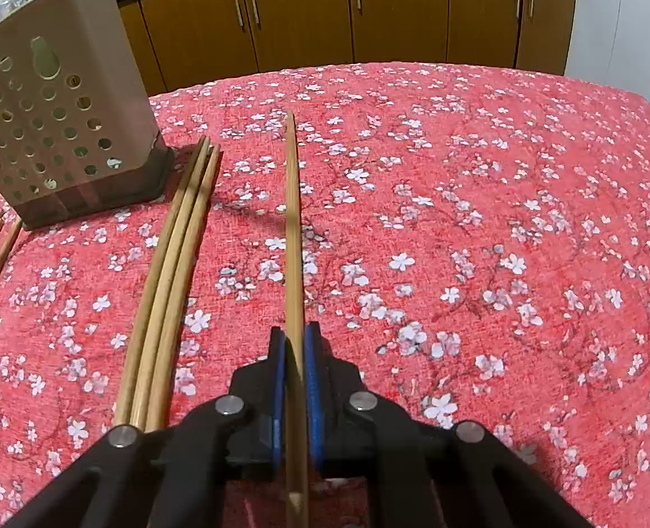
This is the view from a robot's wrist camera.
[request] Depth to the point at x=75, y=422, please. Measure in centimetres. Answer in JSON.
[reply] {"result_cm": 10.8}
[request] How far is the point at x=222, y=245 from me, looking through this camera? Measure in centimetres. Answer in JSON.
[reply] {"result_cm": 16.6}
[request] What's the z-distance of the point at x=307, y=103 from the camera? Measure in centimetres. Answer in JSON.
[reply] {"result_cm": 25.3}
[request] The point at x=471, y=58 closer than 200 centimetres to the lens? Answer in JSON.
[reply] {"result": true}
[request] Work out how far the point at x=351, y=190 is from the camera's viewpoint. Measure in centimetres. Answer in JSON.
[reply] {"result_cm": 18.5}
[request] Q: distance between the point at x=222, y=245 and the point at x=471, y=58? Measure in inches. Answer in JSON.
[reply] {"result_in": 61.3}
